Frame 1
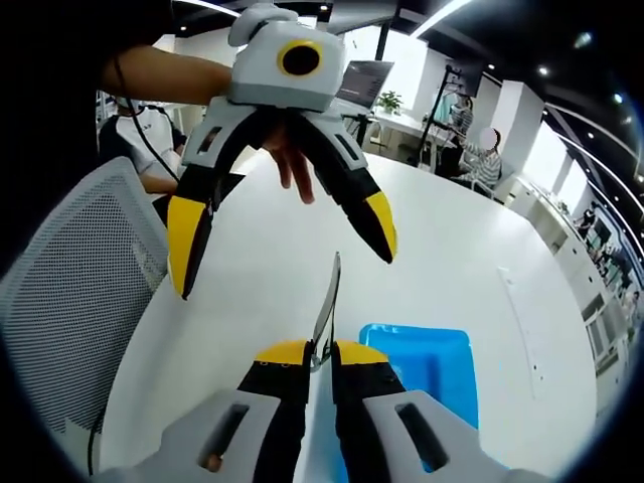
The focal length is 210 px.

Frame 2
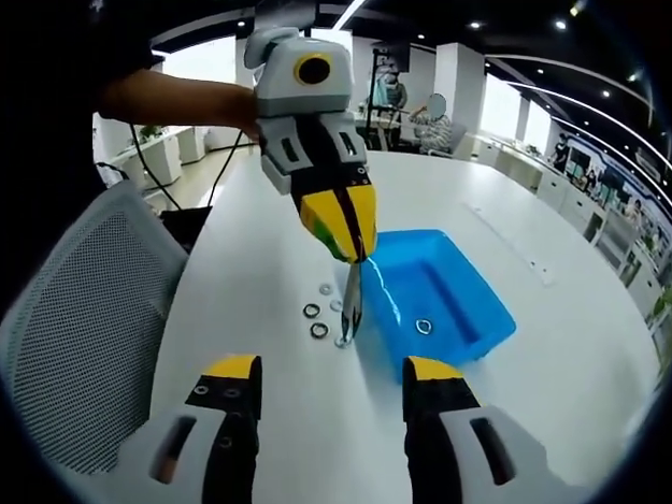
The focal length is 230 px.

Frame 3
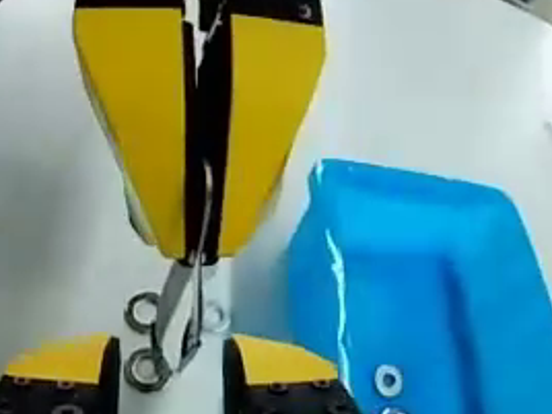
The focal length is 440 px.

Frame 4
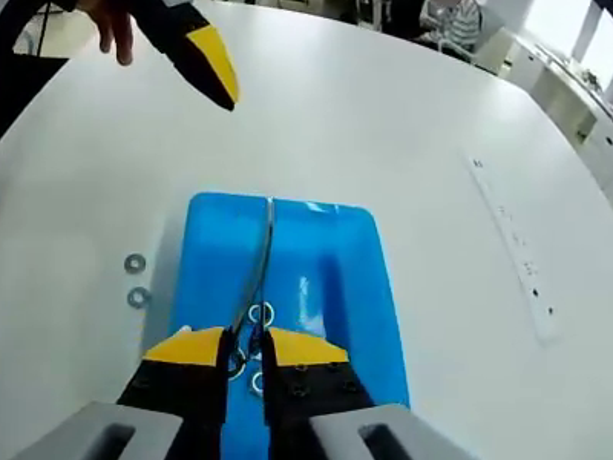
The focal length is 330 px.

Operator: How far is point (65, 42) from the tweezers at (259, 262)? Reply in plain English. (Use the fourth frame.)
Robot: Looks like 2.645 m.
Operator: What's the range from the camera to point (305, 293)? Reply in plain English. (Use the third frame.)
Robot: I'd estimate 0.182 m.
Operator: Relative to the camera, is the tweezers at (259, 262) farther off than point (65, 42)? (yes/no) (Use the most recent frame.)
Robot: no
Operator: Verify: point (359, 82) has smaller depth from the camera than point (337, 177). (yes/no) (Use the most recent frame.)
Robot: no
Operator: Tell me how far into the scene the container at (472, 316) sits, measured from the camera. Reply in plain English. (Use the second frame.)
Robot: It's about 0.216 m away.
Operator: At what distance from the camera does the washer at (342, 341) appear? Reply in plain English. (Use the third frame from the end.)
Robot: 0.210 m.
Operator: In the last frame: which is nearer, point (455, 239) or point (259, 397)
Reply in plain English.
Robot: I'd say point (259, 397).
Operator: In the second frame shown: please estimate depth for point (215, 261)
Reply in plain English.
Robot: That's 0.291 m.
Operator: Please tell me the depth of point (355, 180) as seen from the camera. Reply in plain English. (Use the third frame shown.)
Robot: The camera is 0.195 m from point (355, 180).
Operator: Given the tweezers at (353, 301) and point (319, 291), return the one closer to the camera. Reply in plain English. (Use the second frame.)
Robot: The tweezers at (353, 301) is closer.
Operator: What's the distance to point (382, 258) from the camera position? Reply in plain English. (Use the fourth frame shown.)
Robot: Somewhere near 0.200 m.
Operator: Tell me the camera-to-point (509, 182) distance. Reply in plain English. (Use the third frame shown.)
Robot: Maybe 0.324 m.
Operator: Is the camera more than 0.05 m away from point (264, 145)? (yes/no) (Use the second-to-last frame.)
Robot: yes
